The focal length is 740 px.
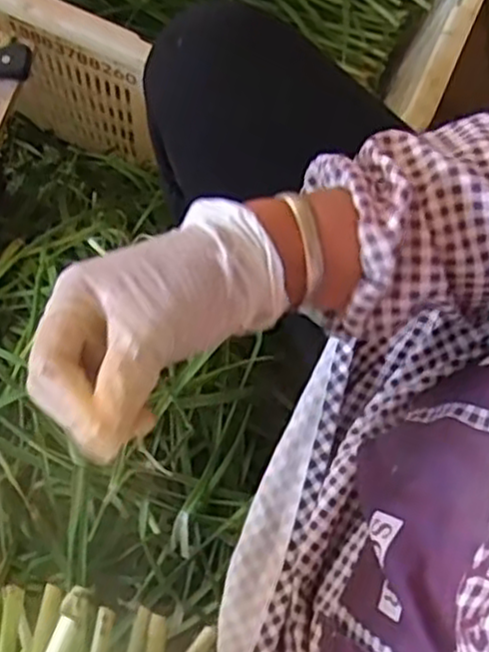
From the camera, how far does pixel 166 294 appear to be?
0.332m

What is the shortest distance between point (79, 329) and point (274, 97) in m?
0.272

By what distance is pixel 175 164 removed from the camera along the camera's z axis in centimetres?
54.9

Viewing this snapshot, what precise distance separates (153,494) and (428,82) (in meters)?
0.416

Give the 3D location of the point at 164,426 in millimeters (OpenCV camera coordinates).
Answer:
(-66, 81, 596)

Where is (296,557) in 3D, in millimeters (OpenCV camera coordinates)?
(31, 143, 467)

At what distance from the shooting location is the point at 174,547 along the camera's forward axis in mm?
602

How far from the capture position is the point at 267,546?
0.485 meters

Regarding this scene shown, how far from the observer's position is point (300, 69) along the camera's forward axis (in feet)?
1.706

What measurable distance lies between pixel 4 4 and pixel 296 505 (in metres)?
0.481

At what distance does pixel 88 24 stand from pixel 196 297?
1.254 feet

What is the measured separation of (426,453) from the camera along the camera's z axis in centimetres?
39.6

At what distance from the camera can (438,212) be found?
1.231 feet

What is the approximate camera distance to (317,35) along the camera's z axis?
887mm

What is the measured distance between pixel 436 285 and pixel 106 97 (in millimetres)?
493

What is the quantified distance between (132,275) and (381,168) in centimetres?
14.2

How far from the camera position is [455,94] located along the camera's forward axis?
1.047m

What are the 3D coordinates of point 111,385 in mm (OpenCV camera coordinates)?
(-56, 25, 304)
